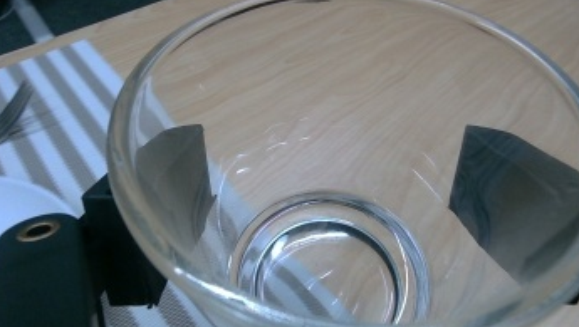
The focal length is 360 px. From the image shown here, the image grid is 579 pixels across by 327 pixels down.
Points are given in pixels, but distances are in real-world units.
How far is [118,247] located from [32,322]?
0.089ft

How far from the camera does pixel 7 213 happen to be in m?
0.230

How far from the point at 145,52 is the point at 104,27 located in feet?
0.230

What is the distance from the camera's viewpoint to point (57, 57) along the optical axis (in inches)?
13.73

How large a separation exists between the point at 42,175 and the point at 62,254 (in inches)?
9.33

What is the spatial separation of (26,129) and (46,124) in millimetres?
14

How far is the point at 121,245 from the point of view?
79 millimetres

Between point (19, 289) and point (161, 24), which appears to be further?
point (161, 24)

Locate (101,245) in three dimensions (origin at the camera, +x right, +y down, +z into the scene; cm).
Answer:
(-4.0, 1.7, 7.9)

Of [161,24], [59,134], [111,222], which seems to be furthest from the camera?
[161,24]

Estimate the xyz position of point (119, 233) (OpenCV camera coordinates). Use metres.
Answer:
(-0.035, 0.015, 0.078)

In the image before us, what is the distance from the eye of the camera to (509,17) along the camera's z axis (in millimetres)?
407

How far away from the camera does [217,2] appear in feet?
1.389

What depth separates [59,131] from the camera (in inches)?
11.32

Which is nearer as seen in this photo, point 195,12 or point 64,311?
point 64,311

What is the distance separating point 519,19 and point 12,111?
0.515 meters

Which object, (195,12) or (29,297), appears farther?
(195,12)

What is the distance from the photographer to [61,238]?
0.226ft

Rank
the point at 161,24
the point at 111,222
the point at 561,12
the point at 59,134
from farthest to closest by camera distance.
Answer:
the point at 561,12
the point at 161,24
the point at 59,134
the point at 111,222

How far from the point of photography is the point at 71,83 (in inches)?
12.78

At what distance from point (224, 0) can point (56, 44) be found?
0.181 metres

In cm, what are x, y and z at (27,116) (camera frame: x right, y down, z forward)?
(-20.9, -3.8, 29.8)

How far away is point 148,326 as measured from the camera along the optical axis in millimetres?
197
